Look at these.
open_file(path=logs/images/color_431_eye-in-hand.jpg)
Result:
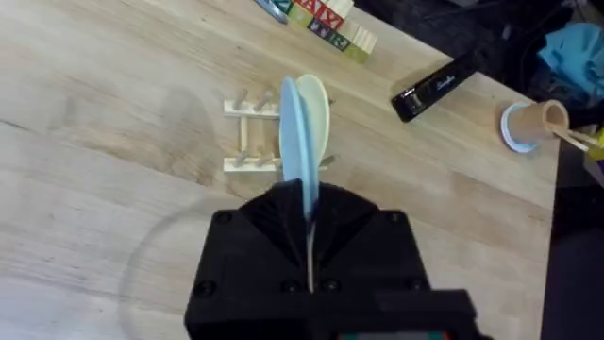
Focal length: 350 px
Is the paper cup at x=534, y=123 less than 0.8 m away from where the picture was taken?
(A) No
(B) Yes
(B)
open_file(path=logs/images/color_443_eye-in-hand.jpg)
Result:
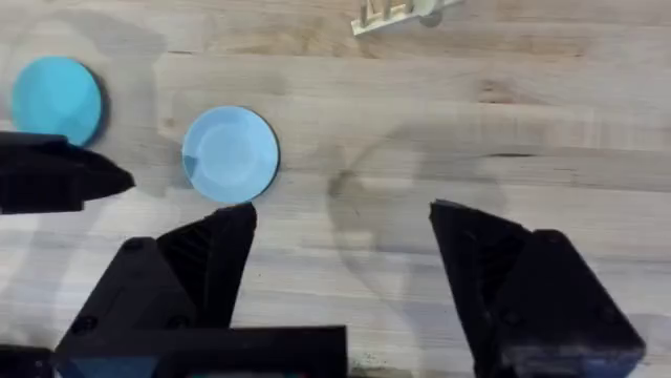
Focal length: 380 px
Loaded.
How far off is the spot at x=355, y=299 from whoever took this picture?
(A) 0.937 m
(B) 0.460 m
(B)
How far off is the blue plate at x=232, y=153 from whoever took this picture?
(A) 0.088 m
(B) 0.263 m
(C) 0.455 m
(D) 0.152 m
(C)
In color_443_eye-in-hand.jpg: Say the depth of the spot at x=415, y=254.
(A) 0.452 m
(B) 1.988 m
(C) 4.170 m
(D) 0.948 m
(A)
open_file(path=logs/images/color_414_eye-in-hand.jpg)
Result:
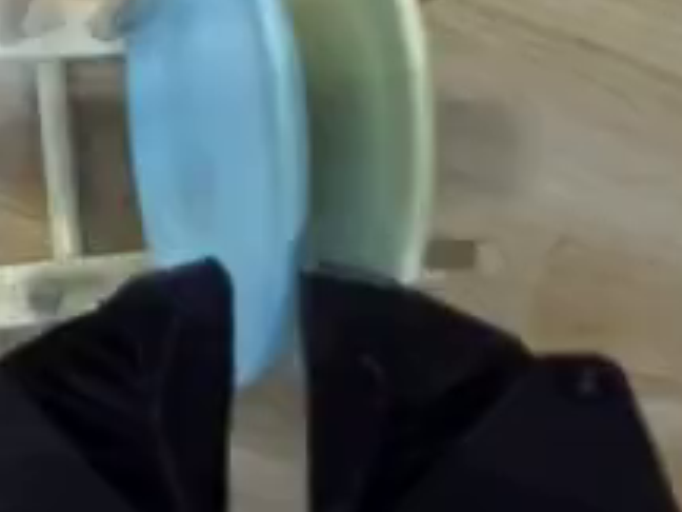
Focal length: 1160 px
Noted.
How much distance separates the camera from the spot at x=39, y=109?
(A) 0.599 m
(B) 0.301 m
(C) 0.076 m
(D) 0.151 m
(B)
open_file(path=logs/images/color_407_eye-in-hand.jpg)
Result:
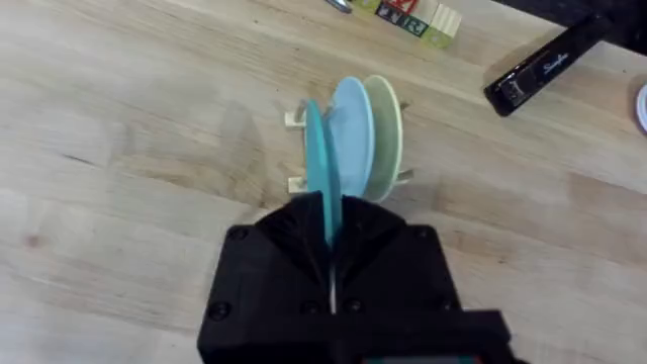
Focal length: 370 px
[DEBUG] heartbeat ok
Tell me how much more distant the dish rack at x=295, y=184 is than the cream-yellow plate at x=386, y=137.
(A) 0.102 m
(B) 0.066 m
(B)
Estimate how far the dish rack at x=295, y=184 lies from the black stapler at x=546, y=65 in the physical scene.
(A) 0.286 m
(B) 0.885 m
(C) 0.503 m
(A)
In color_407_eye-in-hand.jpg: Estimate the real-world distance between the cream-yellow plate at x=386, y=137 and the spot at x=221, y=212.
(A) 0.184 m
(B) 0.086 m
(A)
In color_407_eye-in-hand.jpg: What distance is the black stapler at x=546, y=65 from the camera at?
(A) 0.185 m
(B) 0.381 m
(B)
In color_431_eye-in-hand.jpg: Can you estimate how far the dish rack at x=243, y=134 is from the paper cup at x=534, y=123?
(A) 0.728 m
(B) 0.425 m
(B)
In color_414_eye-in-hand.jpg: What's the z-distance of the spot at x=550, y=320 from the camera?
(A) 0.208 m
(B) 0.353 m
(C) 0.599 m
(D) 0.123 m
(B)
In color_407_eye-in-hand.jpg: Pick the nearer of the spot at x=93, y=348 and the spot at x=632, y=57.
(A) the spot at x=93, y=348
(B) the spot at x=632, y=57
(A)
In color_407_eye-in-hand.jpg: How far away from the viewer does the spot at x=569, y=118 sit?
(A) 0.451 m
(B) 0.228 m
(A)
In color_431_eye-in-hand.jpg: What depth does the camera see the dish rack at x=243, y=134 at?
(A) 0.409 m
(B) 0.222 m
(A)
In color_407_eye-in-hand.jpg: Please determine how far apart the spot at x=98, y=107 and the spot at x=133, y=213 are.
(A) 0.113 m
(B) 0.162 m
(A)
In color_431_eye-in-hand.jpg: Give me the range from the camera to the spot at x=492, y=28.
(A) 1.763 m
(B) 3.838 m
(A)
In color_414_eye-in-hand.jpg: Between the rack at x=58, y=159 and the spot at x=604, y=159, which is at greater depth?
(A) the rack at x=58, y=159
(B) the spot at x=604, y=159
(B)
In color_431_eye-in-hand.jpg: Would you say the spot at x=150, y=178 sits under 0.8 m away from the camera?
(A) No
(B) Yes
(B)
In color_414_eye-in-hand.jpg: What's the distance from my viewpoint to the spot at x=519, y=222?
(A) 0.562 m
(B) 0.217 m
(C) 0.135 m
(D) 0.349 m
(D)
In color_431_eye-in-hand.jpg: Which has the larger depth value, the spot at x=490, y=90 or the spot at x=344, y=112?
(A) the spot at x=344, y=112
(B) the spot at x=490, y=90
(B)
